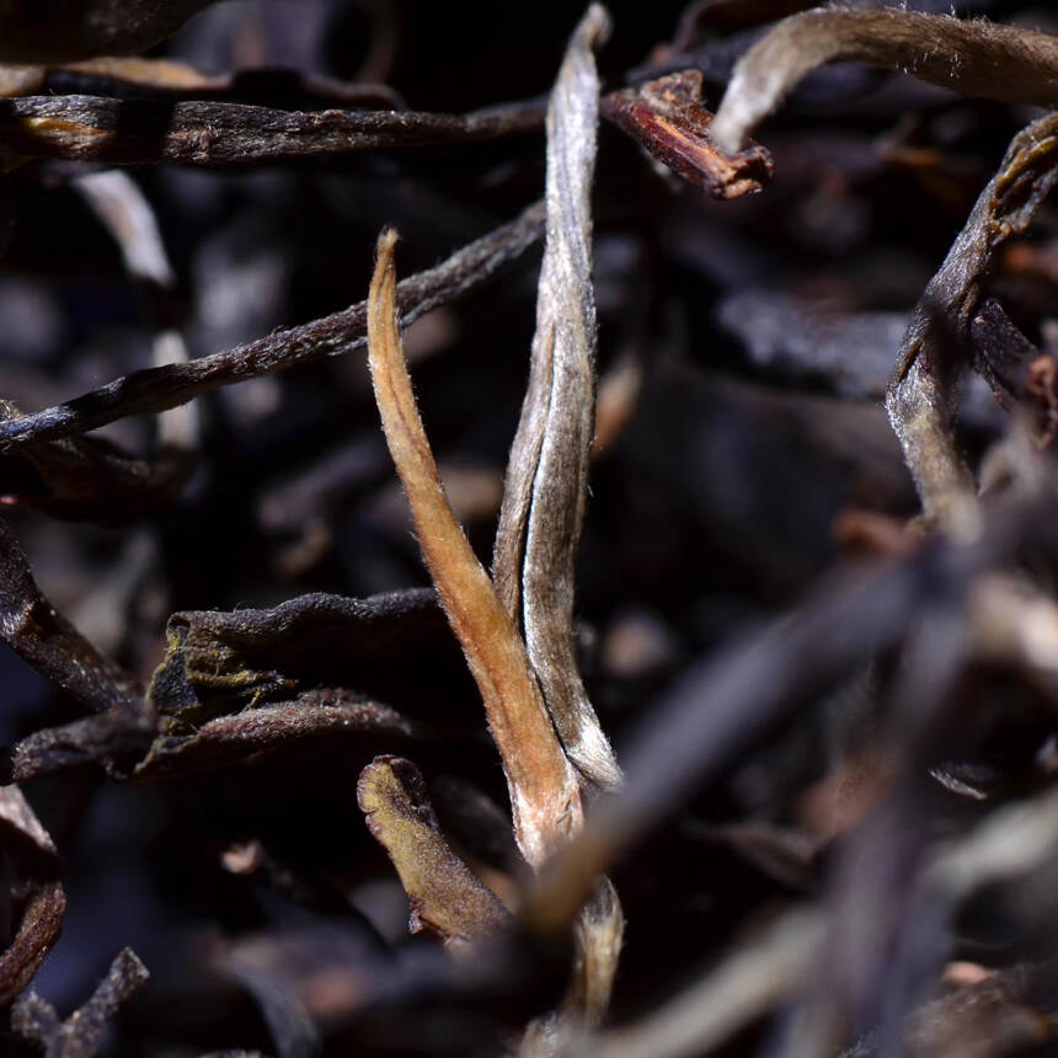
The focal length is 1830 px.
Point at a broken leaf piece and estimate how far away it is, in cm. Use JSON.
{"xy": [279, 651], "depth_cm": 4.4}
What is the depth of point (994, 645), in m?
0.035
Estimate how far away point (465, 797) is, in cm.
4.8
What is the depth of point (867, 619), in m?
0.034
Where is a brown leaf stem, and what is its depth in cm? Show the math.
Pixel: (471, 594)
Opposite edges: (383, 235), (555, 845)
Size in the image = √((555 − 383)² + (845 − 235)²) = 634 px
Actual size ≈ 1.5 cm
Depth = focal length × actual size / size in the image = 1830 × 1.5 / 634 = 4.3 cm
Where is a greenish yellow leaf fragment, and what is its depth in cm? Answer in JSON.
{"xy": [426, 855], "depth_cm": 4.3}
